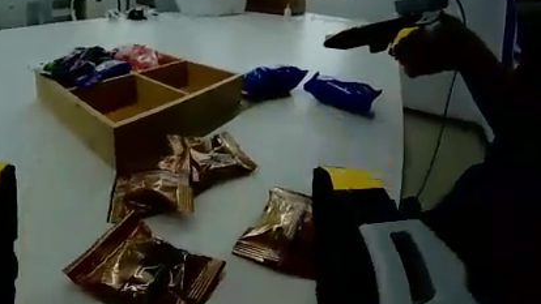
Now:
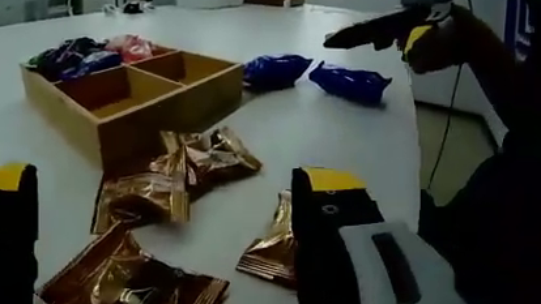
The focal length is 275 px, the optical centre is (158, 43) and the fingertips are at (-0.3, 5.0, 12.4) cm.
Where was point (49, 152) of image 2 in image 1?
[62, 152]
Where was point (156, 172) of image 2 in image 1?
[164, 169]
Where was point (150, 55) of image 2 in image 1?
[157, 64]
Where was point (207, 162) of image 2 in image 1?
[208, 162]
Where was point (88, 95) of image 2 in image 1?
[101, 101]
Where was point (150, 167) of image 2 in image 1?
[159, 165]
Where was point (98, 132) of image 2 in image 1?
[114, 134]
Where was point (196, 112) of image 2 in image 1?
[199, 118]
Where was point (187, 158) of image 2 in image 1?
[191, 158]
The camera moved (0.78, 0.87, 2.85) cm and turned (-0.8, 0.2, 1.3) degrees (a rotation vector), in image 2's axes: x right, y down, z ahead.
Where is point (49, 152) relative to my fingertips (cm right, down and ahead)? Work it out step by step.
Match in image 1: (62, 152)
Lens distortion: too large to triangulate
Depth ≈ 22.4 cm
Right of the camera ≈ -10.1 cm
Down from the camera ≈ 10.0 cm
Offset = (right, down, depth) - fingertips = (-10.1, 10.0, 22.4) - (-0.3, 5.0, 12.4) = (-9.8, 5.0, 10.0) cm
Would closing now pinch that exact spot? no
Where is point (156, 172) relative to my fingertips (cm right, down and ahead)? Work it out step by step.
Match in image 1: (164, 169)
Lens distortion: too large to triangulate
Depth ≈ 16.8 cm
Right of the camera ≈ -0.1 cm
Down from the camera ≈ 8.5 cm
Offset = (right, down, depth) - fingertips = (-0.1, 8.5, 16.8) - (-0.3, 5.0, 12.4) = (0.2, 3.5, 4.4) cm
Would closing now pinch that exact spot? no
